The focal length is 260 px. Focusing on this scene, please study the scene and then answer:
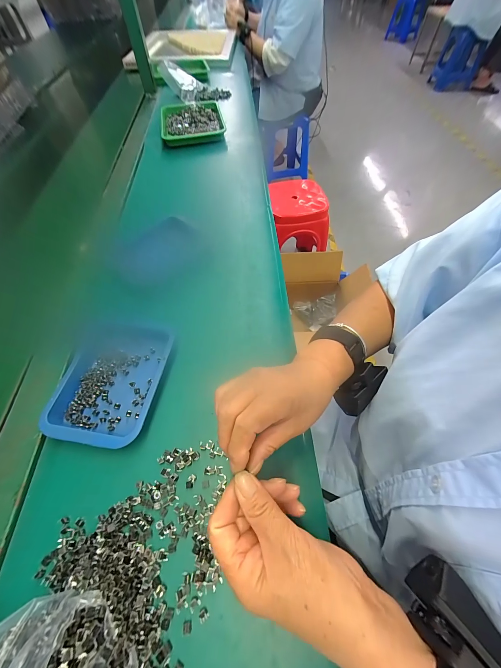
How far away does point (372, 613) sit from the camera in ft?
0.513

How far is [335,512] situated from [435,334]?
262mm

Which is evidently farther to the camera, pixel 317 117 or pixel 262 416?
pixel 317 117

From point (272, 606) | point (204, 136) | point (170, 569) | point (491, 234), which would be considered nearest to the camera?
point (272, 606)

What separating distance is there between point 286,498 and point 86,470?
0.716 ft

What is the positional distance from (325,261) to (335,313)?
0.230 meters

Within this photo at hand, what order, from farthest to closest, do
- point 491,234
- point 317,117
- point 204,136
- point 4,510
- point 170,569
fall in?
point 317,117, point 204,136, point 4,510, point 170,569, point 491,234

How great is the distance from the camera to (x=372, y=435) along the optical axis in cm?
28.0

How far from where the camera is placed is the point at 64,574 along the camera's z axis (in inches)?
9.01

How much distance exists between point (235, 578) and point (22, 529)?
22.8 centimetres

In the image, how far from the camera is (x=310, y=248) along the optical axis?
1.538m

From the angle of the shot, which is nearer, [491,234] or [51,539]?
[491,234]

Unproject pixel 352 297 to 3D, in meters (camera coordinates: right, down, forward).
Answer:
(0.449, -0.162, 1.136)

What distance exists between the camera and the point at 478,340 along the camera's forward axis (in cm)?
19.5

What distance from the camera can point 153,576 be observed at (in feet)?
0.746

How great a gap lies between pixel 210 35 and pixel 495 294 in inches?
74.68

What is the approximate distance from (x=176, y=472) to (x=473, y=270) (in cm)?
33.1

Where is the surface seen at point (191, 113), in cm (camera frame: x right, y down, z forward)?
(-16.9, -62.8, 73.9)

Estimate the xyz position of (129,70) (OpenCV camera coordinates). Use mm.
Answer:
(-492, -1070, 1052)

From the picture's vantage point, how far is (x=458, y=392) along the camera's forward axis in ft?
0.652

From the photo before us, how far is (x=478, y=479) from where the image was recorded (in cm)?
16.8

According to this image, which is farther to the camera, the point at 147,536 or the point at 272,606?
the point at 147,536

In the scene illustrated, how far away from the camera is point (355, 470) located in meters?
0.341
